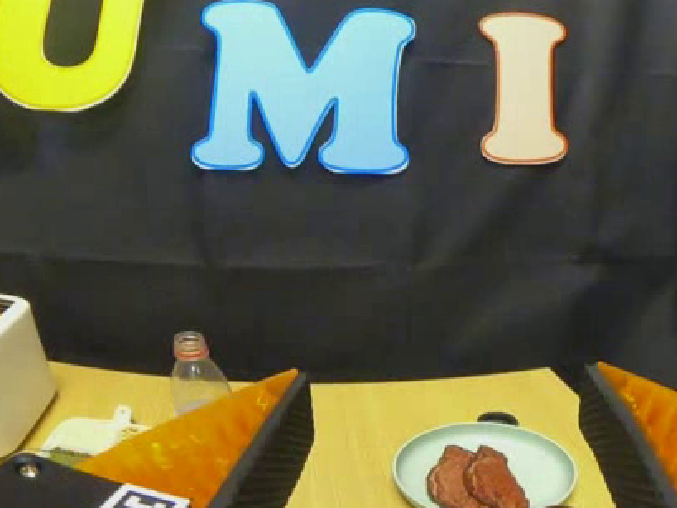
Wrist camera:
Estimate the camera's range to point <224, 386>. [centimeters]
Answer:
49.1 centimeters.
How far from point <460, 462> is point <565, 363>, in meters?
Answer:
0.476 meters.
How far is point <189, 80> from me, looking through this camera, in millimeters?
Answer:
781 millimeters.
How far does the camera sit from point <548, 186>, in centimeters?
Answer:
86.5 centimeters.
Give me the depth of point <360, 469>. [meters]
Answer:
0.566 meters.
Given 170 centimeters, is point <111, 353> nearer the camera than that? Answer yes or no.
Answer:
Yes.
